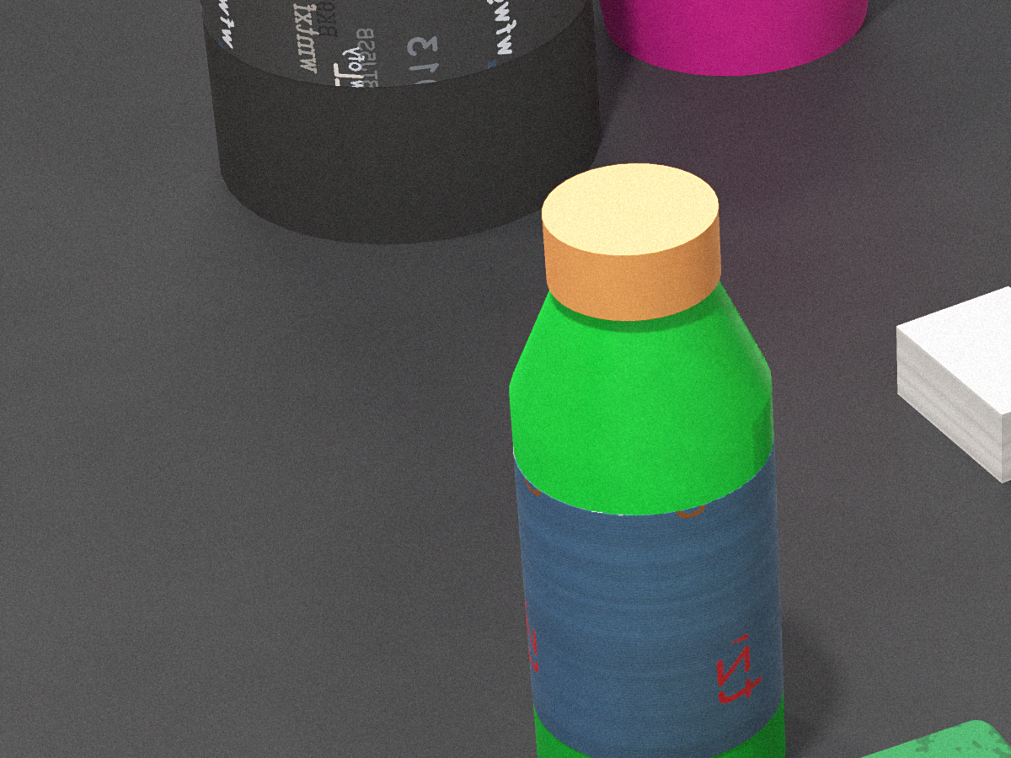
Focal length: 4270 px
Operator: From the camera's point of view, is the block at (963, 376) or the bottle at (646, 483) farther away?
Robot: The block.
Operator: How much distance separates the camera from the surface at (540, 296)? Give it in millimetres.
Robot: About 923 mm.
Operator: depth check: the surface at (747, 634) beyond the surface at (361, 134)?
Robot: No.
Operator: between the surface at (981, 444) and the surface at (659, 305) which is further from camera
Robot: The surface at (981, 444).
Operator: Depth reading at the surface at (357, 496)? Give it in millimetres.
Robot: About 864 mm.
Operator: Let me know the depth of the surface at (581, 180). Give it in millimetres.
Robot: About 733 mm.
